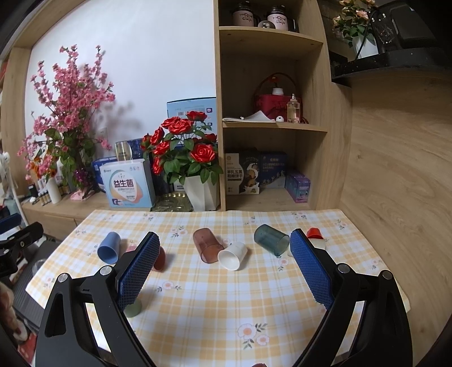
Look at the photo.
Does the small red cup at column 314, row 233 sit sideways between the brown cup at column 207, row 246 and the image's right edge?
Yes

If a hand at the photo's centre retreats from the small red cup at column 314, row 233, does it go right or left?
Left

